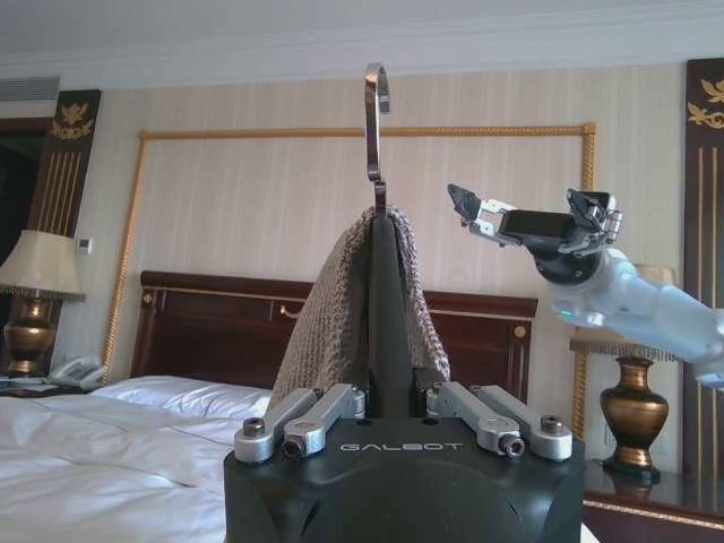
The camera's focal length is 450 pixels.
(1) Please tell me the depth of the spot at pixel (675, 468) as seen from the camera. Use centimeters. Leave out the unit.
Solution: 169.4
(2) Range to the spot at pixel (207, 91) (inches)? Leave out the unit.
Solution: 98.3
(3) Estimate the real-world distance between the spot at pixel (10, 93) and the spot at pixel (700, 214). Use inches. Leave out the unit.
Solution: 154.7
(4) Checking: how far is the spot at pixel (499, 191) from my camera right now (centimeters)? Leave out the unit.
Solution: 203.5
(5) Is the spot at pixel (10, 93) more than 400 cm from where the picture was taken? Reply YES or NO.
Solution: NO.
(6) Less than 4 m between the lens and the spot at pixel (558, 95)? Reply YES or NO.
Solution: YES.
